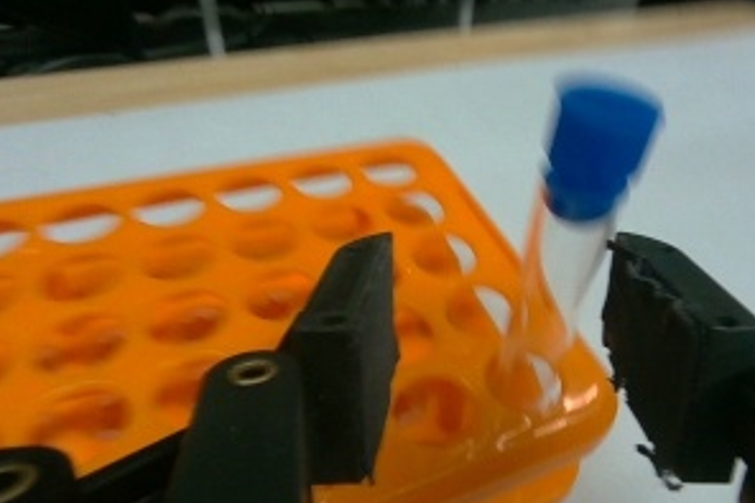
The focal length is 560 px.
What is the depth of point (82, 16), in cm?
137.5
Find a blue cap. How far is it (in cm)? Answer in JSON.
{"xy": [610, 113], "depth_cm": 8.1}
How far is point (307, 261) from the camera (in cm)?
14.9
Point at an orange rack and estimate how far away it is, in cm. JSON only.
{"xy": [93, 292], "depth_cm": 13.6}
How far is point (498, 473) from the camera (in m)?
0.116
